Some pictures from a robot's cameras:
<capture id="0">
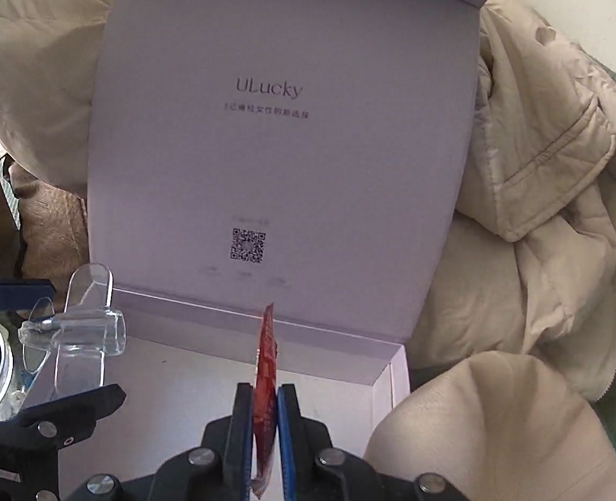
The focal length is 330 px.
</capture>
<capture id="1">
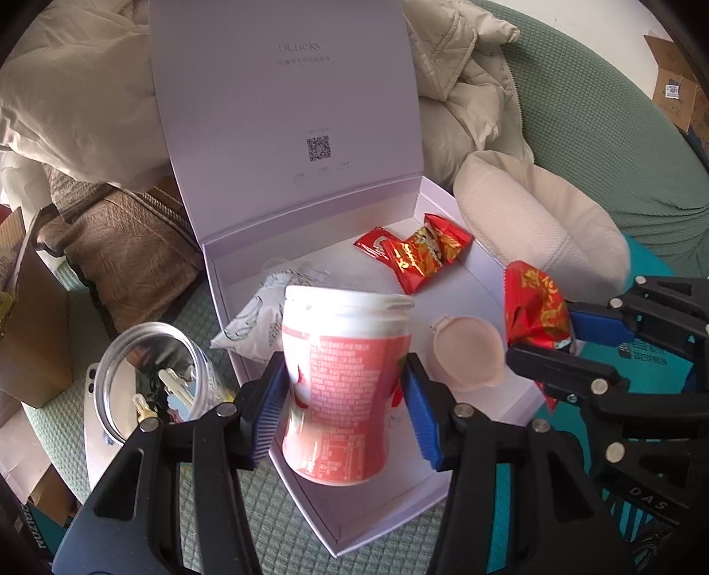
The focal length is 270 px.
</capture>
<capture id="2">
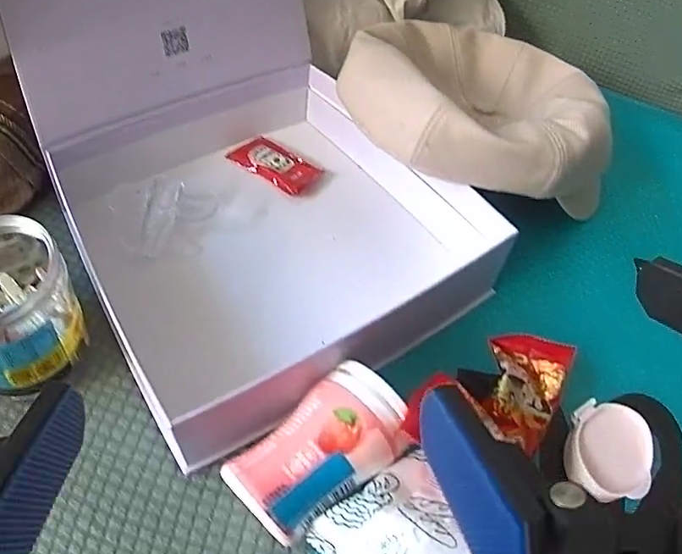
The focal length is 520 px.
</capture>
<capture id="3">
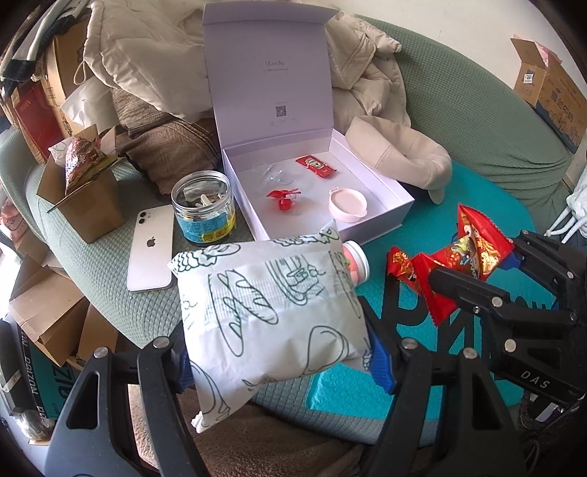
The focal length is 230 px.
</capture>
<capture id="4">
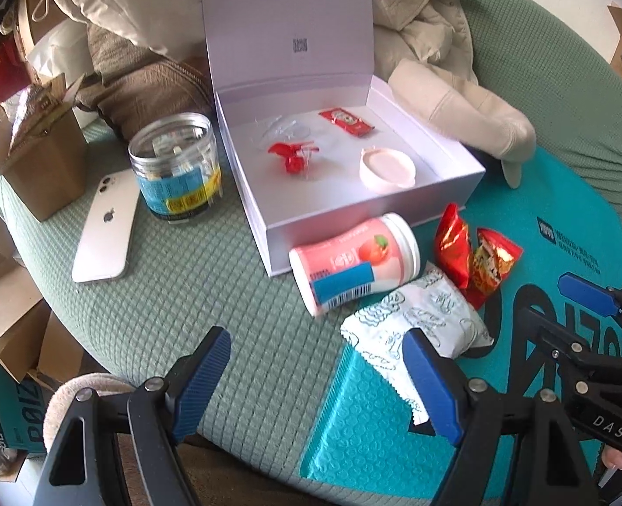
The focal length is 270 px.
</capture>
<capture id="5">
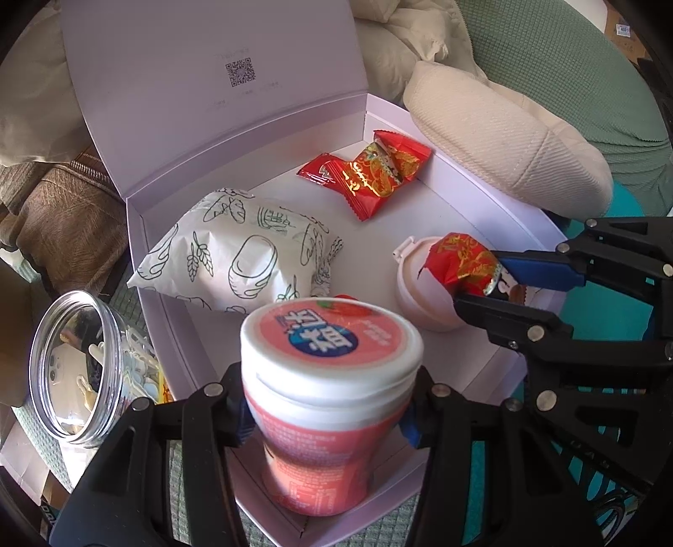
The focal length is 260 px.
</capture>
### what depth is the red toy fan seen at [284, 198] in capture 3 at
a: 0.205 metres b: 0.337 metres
b

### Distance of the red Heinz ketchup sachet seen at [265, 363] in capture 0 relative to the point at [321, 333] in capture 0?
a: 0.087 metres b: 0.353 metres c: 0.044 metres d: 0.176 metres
a

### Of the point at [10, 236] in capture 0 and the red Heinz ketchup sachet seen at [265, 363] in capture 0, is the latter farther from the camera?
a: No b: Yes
a

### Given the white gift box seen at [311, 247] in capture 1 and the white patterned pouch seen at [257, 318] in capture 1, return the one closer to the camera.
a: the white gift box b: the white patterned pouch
b

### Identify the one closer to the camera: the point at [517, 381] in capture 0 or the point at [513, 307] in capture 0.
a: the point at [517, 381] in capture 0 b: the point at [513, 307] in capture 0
a

